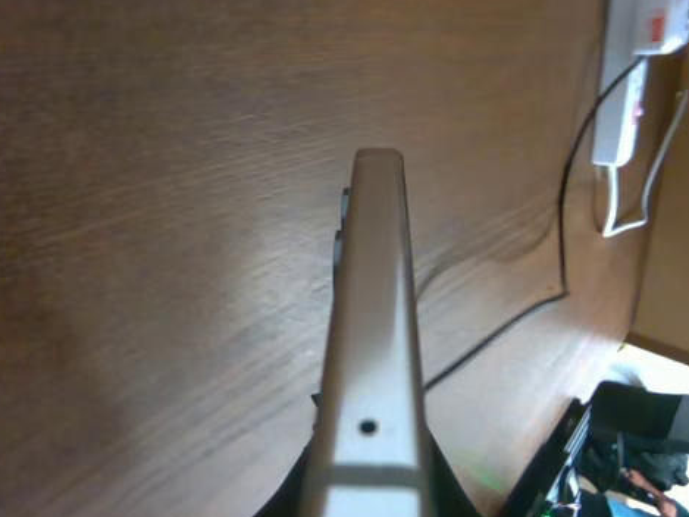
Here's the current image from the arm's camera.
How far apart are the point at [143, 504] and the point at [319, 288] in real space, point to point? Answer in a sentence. The distance is about 10.0 cm.
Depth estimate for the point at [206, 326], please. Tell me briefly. 17.1 cm.
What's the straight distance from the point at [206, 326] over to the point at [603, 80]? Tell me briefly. approx 42.4 cm
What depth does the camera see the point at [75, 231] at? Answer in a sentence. The depth is 13.5 cm.
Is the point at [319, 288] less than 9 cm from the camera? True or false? False.
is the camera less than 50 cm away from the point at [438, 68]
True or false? True.
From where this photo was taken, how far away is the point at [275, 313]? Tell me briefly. Depth: 19.3 cm.
